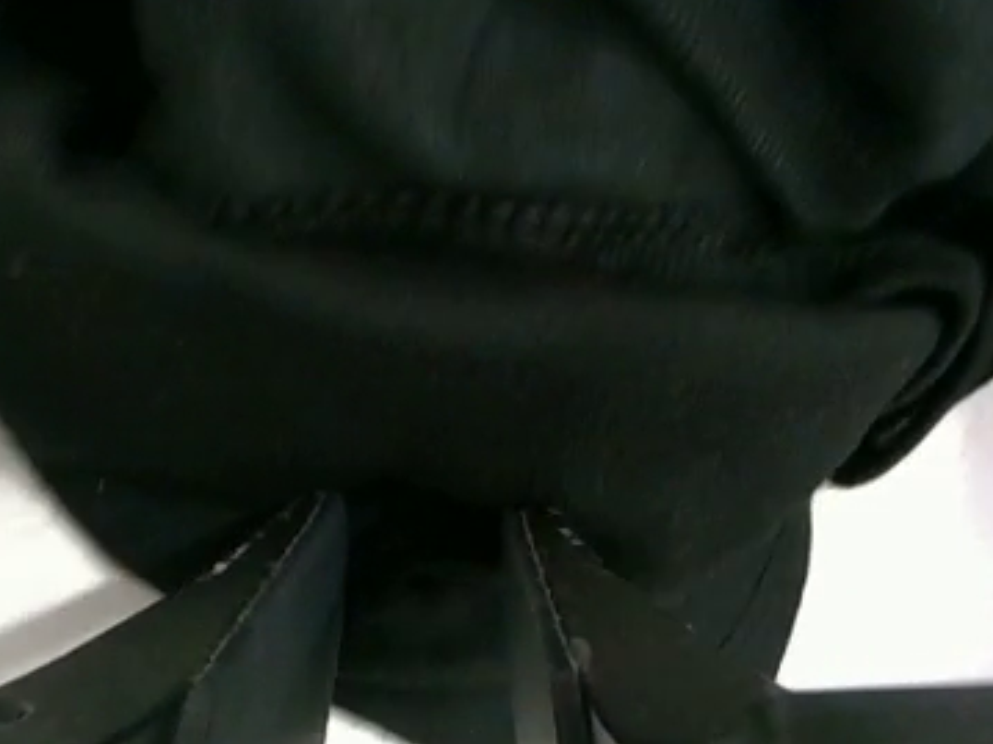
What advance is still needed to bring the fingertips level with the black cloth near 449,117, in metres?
0.008 metres
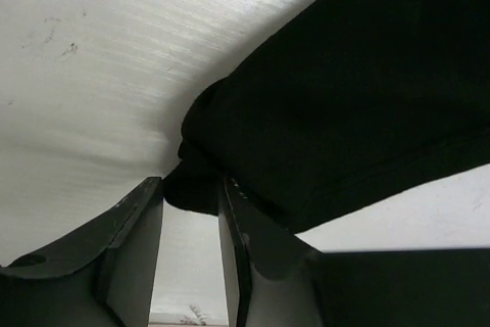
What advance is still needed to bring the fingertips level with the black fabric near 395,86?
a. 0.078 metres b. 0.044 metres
b.
